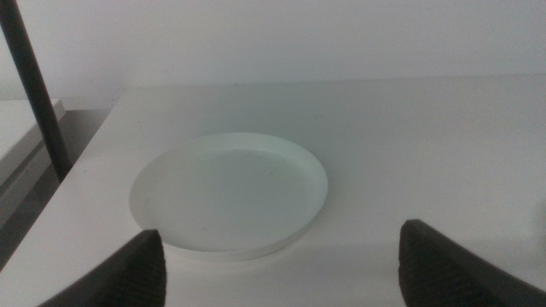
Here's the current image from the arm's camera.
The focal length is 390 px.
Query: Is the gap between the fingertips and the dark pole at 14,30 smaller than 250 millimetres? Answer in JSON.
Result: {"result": false}
